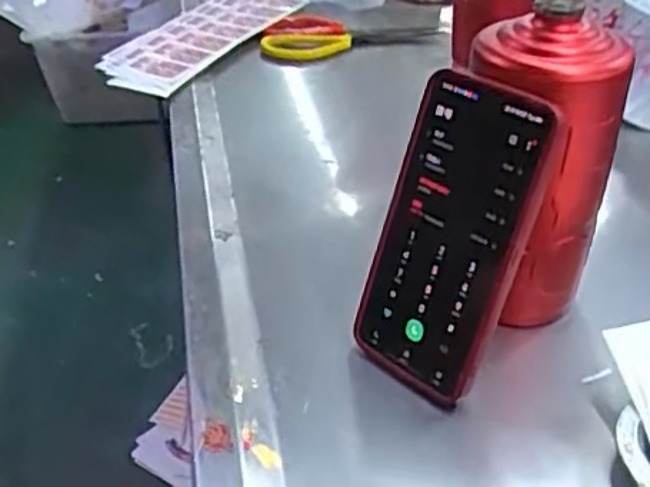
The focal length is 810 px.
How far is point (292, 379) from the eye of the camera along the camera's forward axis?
47.7 centimetres

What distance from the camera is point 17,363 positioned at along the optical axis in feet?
5.30

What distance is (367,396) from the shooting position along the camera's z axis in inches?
18.26

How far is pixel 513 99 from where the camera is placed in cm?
40.6

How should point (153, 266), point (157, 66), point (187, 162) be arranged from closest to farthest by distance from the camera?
1. point (187, 162)
2. point (157, 66)
3. point (153, 266)

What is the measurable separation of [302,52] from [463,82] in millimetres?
486

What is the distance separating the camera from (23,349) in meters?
1.64

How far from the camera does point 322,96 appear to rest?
115.4 centimetres

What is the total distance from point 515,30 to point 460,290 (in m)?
0.14

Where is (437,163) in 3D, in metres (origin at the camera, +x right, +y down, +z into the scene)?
(0.061, -0.043, 0.437)

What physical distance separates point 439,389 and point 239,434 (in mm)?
112

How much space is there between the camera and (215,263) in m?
0.57

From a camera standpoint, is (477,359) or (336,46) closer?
(477,359)

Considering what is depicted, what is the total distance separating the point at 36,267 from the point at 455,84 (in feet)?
5.10

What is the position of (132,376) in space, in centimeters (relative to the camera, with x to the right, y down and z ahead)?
(-36.7, 25.3, 154.1)

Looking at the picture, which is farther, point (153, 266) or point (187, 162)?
point (153, 266)

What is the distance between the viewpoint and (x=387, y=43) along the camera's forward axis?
0.95 metres

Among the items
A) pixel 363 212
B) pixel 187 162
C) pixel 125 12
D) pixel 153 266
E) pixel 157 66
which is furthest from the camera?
pixel 125 12

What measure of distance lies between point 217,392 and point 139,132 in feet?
5.41

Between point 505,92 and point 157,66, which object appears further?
point 157,66

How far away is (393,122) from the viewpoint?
3.680 ft

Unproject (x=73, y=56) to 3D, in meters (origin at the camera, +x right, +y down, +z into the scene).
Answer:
(-0.664, -0.494, 2.153)

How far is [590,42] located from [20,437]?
1.37 meters
